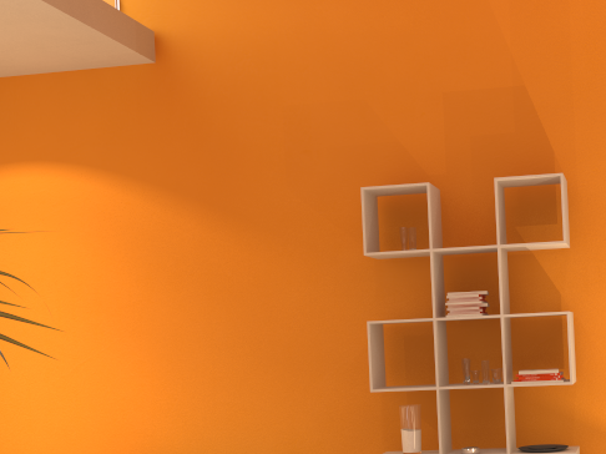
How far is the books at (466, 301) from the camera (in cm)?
651.8
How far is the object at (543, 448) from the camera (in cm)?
644.0
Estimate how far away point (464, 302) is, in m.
6.508
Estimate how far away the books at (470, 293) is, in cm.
651.6
